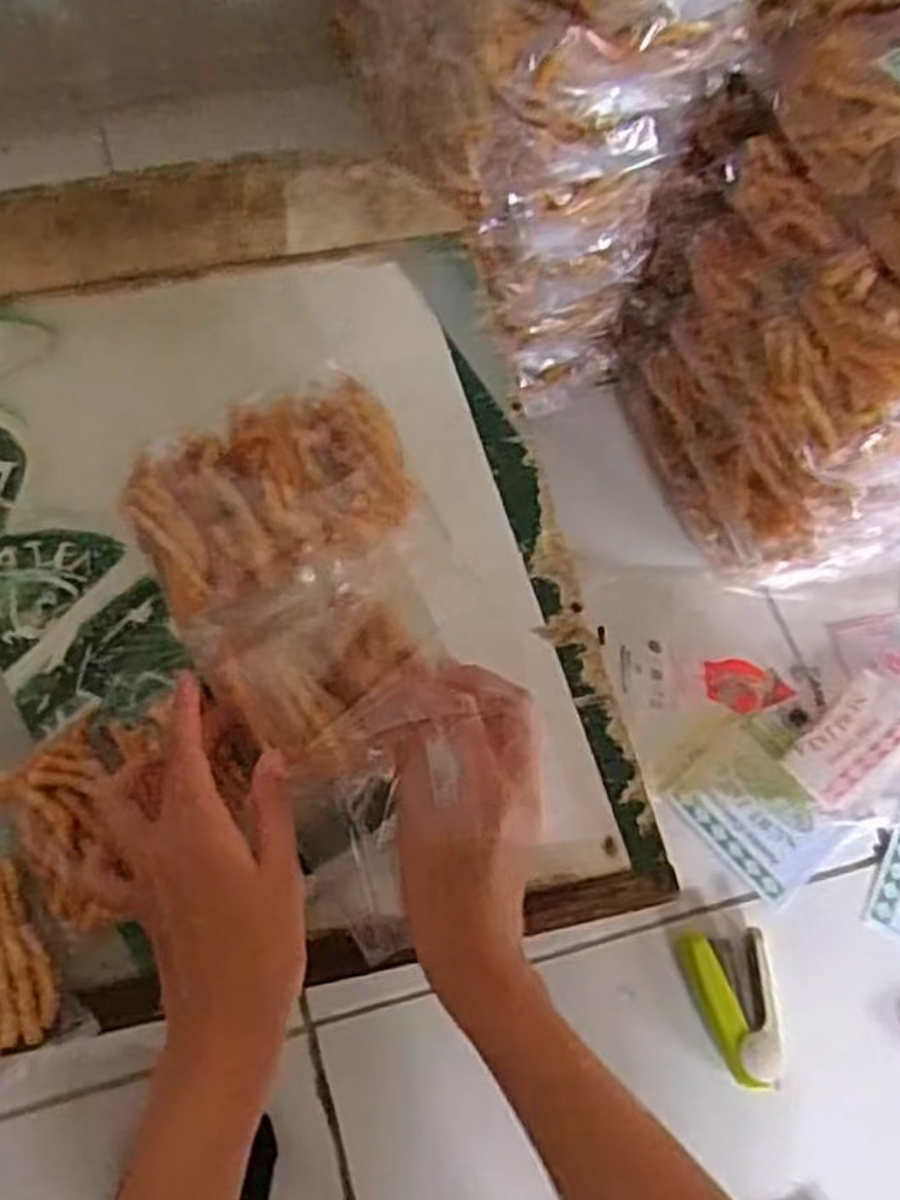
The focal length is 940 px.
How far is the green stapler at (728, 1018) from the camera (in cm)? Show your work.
Edges: (705, 933), (756, 1090)
True size: about 9.8 cm
Size in the image = sqrt((756 - 705)^2 + (1090 - 933)^2) = 165 px
Depth = focal length * true size / size in the image = 940 * 9.8 / 165 = 55.8 cm
